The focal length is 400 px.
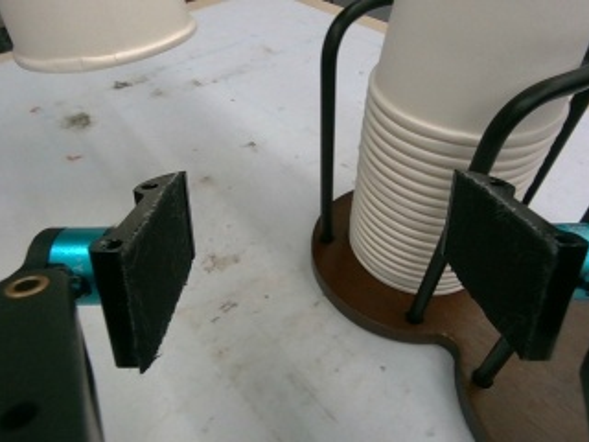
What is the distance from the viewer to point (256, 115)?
0.34 metres

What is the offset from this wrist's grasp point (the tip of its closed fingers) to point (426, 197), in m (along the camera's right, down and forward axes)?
(0.045, -0.015, 0.045)

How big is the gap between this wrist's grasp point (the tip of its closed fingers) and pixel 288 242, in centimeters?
13.0

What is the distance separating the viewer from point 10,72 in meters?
0.40

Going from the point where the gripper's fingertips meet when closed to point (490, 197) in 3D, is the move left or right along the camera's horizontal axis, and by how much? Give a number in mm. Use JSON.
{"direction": "right", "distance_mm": 39}

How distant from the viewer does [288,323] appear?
0.20 metres

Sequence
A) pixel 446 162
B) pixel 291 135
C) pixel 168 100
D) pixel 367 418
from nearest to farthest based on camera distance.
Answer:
pixel 446 162
pixel 367 418
pixel 291 135
pixel 168 100

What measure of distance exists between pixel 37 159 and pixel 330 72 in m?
0.25

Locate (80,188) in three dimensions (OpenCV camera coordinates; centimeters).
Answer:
(-15.1, -2.3, 27.7)

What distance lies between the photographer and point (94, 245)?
7.2 centimetres

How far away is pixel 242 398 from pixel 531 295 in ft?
0.45

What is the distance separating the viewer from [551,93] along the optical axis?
0.372 feet

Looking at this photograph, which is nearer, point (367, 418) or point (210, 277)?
point (367, 418)

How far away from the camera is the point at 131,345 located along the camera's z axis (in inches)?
2.96

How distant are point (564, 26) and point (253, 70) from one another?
12.67 inches

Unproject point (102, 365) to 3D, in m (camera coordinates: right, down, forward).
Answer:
(-0.092, 0.069, 0.188)

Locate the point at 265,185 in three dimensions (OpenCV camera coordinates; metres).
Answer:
(-0.020, -0.025, 0.279)

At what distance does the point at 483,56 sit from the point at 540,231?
0.07m

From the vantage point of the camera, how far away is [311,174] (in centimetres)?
28.7

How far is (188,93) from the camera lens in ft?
1.22

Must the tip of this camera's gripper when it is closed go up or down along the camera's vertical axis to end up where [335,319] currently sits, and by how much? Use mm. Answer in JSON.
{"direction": "down", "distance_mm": 44}

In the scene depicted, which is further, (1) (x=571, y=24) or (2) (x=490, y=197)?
(1) (x=571, y=24)

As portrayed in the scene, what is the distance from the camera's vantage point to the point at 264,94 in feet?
1.20

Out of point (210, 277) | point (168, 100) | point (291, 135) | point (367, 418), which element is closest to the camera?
point (367, 418)

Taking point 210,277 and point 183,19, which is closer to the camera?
point 183,19

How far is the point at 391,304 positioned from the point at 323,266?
0.133ft

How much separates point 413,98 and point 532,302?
0.09 meters
